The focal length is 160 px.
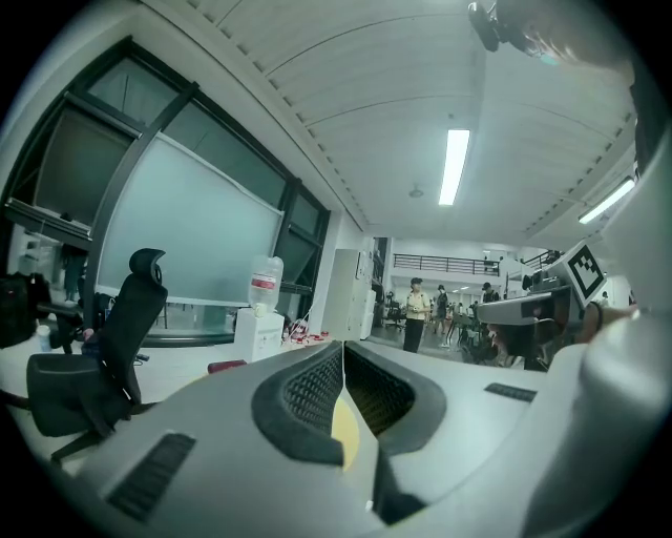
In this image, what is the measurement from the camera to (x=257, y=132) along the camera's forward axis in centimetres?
125.3

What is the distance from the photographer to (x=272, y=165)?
166.4 cm

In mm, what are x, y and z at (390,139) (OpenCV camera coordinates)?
(576, -1414, 1424)

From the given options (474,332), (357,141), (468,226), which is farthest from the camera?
(468,226)

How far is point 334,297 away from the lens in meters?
2.37

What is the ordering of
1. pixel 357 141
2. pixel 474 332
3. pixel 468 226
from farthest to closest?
pixel 468 226 → pixel 474 332 → pixel 357 141

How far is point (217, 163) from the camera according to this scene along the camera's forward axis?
1.15m

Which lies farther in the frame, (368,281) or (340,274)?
(368,281)

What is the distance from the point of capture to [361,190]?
247.7cm

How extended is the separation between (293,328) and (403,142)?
2661 mm

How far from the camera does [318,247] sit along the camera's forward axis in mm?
2606

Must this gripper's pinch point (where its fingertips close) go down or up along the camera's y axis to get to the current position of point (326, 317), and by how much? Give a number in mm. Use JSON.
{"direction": "down", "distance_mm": 713}

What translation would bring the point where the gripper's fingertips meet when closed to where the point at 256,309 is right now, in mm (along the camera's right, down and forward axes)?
(-605, 257, 969)

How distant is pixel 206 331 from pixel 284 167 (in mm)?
2084

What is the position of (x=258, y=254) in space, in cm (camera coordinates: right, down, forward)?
(-89.7, -14.5, 169.6)

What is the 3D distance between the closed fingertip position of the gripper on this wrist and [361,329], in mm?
2972

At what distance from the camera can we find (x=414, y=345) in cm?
236.5

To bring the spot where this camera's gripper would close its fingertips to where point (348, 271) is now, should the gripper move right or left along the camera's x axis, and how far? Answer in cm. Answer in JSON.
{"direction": "right", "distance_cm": 14.8}

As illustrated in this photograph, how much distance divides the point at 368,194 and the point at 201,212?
2.37 meters

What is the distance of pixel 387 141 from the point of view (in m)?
1.46

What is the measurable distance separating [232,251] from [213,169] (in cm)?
79.1

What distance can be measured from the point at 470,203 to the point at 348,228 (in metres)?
2.17

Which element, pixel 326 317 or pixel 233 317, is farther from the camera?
pixel 326 317

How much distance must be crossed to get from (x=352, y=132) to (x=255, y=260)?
1.67 metres

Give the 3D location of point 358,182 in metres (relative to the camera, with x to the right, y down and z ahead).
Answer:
(0.323, -1.324, 2.283)

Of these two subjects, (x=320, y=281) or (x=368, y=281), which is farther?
(x=368, y=281)

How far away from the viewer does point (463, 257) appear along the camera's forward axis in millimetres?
5730
